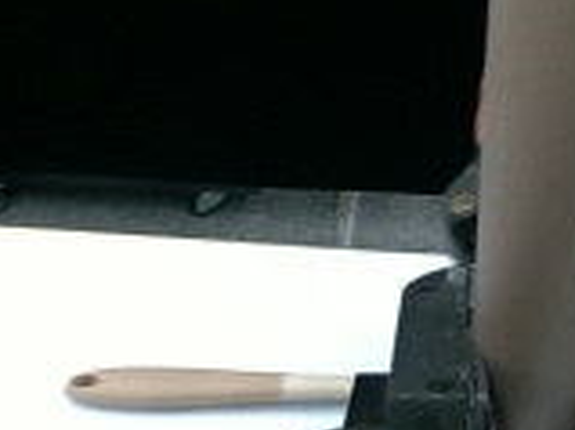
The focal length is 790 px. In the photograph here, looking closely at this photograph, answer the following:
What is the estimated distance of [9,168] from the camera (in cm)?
152.1

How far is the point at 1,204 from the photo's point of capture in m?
1.607

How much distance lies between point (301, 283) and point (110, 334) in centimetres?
12.1

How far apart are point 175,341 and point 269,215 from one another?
1.044 m

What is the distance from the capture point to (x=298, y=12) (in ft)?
3.932

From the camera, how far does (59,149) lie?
146.2cm

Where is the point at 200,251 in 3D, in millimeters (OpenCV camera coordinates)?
(-56, 26, 560)

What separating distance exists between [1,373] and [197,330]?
0.359ft

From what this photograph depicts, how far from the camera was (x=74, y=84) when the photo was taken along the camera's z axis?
4.491 feet

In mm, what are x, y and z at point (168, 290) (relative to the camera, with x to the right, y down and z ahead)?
(-73, 50, 533)

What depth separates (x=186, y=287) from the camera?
0.534m

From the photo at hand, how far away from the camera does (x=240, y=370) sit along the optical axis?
460 millimetres

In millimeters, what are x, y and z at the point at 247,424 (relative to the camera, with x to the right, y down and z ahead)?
(-21, 118, 448)

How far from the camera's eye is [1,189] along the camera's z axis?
1.638 metres

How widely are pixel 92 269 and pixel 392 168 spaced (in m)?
0.845

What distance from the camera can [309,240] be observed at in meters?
1.473
